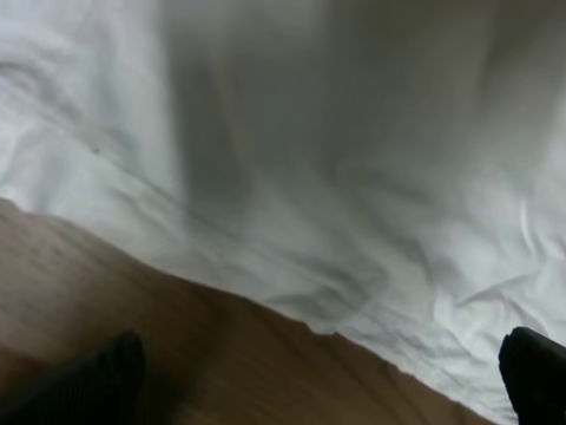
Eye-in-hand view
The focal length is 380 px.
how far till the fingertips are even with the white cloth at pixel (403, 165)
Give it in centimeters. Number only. 8.7
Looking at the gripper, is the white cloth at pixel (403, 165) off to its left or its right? right
